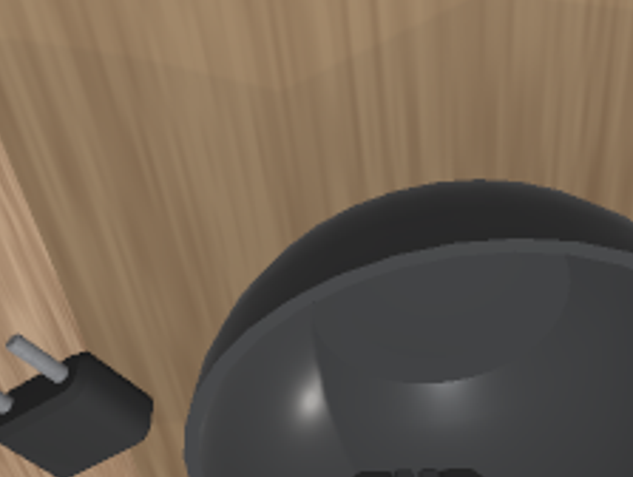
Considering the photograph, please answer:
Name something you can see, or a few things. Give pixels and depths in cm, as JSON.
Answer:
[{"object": "bowl", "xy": [472, 376], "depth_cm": 23.4}, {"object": "charger", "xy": [63, 410], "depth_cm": 21.8}]

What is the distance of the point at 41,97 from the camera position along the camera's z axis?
177 mm

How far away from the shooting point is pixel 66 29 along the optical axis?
0.167m

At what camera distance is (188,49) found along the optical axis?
171 millimetres

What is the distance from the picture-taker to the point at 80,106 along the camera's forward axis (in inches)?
7.05

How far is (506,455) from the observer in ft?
0.759
